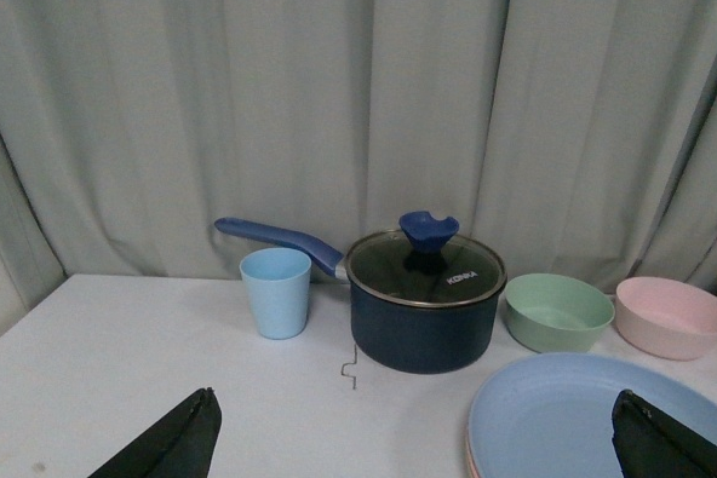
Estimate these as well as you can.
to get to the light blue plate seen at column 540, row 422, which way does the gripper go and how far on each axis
right by 15.2 cm, down by 24.8 cm, forward by 23.7 cm
